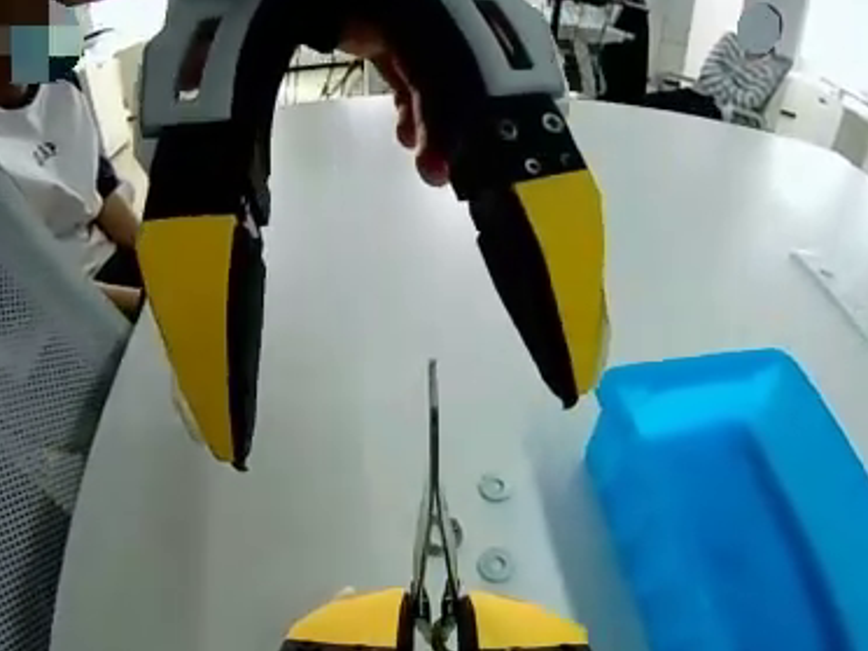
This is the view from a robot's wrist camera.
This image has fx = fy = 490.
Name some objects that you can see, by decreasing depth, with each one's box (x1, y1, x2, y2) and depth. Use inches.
white cabinet: [79, 56, 133, 156], 87.8 in
white cabinet: [770, 72, 842, 149], 87.3 in
metal washer: [476, 546, 513, 583], 7.7 in

